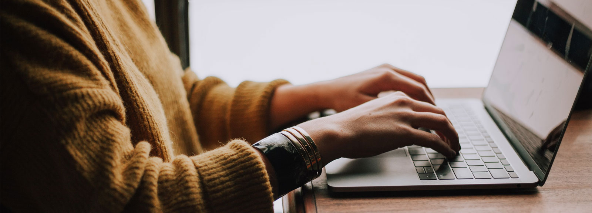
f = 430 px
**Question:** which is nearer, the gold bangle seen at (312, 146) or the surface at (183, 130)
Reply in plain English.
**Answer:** The gold bangle seen at (312, 146), I think.

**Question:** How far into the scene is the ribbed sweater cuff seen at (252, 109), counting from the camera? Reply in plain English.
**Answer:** 65.3 centimeters.

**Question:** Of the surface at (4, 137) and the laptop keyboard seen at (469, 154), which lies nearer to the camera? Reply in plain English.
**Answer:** Pretty sure it's the surface at (4, 137).

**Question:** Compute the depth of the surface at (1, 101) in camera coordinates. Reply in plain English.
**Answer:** That's 37.8 centimeters.

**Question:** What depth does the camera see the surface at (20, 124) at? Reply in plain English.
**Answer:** It's roughly 37.9 centimeters from the lens.

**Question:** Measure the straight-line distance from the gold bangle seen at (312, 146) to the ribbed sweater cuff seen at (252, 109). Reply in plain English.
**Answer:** approx 20.2 centimeters

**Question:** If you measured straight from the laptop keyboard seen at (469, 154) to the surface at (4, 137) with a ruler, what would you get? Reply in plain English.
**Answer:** Just about 49.7 centimeters.

